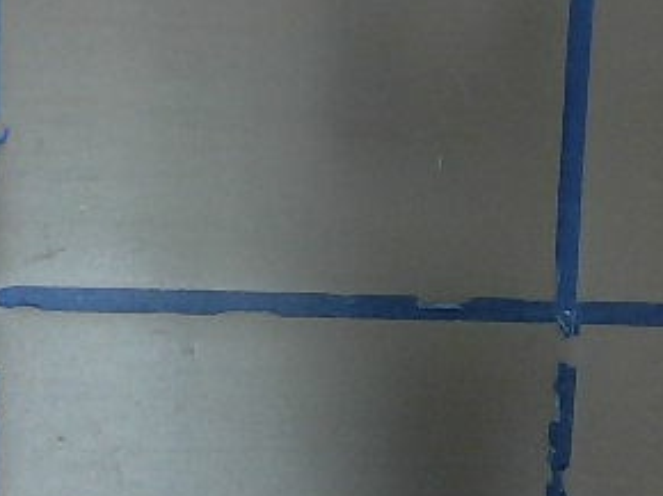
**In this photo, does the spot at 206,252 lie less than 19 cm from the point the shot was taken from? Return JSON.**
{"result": false}

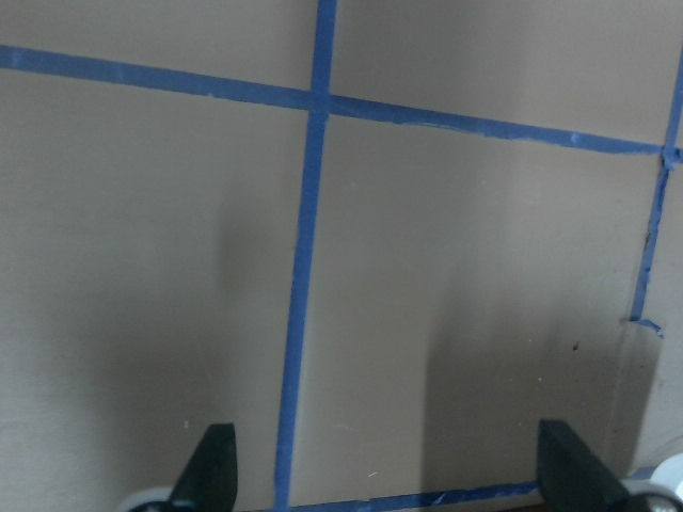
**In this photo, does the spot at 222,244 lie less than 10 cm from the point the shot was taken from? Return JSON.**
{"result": false}

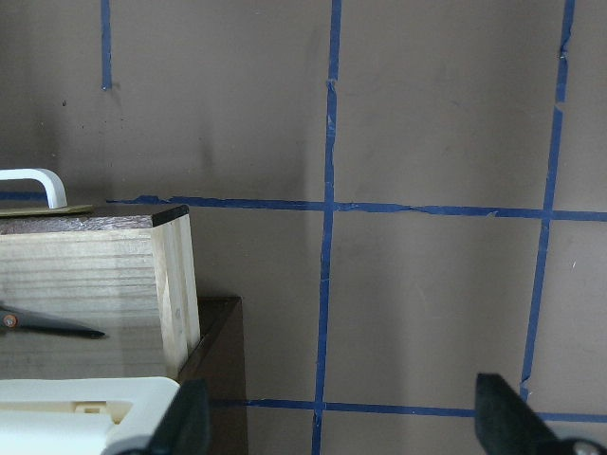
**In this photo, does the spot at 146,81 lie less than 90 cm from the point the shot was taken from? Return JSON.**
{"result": true}

